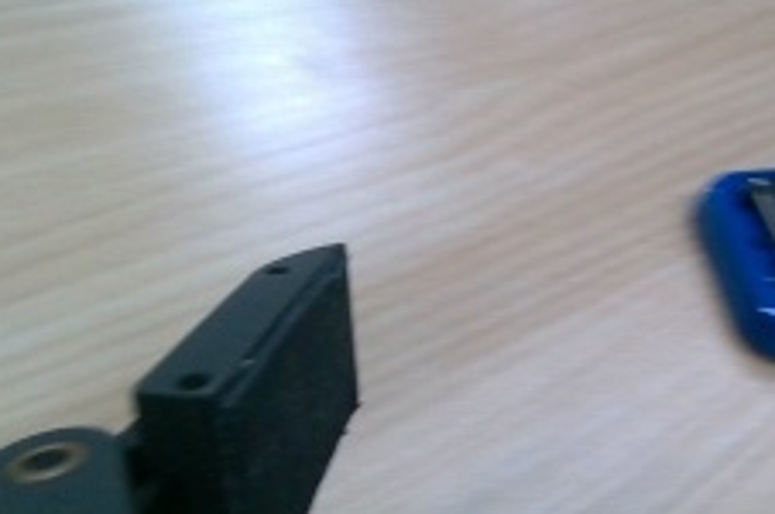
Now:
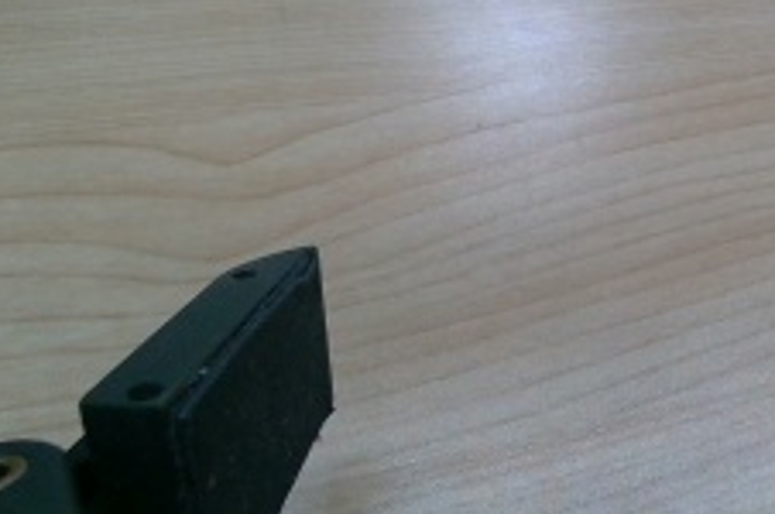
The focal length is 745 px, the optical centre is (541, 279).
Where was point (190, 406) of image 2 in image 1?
on the gripper
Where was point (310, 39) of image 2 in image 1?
out of view
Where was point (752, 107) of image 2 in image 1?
[21, 274]
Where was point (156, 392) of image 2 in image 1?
on the gripper
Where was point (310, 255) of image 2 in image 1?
on the gripper
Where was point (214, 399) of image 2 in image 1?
on the gripper
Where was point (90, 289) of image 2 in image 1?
out of view
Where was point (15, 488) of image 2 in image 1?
on the gripper
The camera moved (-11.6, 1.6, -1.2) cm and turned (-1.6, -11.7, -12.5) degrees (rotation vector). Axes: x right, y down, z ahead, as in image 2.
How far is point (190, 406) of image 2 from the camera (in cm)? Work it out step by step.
Match in image 1: it moves with the camera, so can't triangulate
Estimated depth: about 6.3 cm
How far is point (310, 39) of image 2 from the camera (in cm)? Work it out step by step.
Match in image 1: out of view, so can't triangulate
Estimated depth: about 17.2 cm
